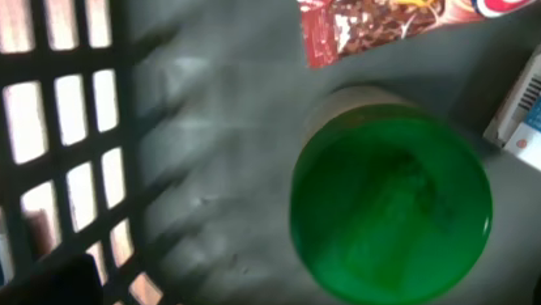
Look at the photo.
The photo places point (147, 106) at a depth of 21 centimetres.
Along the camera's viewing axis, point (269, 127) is 22 centimetres out.
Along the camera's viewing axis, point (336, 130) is 13 centimetres out.
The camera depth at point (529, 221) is 21 centimetres.
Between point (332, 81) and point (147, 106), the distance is 9 centimetres.
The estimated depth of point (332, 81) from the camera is 21 centimetres.
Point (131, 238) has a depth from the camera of 22 centimetres.
